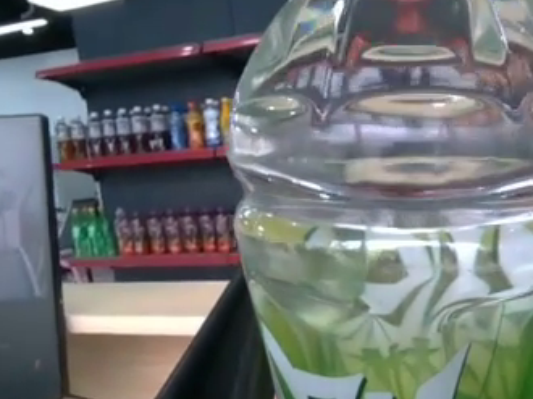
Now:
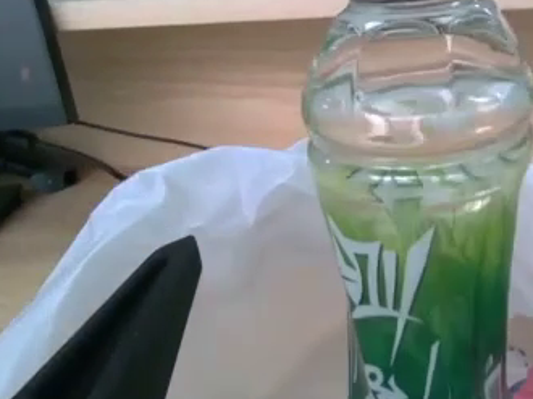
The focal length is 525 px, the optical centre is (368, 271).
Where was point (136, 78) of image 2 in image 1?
[118, 352]
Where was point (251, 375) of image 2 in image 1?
out of view
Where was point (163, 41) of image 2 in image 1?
hidden
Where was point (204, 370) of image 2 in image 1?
out of view
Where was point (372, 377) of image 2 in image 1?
out of view
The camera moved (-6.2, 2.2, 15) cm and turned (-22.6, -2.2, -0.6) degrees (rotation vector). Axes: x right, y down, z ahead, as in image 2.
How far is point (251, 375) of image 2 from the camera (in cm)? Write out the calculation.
Match in image 1: out of view, so can't triangulate
Depth ≈ 24.3 cm
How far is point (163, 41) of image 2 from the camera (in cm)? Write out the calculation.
Match in image 1: hidden, so can't triangulate
Depth ≈ 46.1 cm
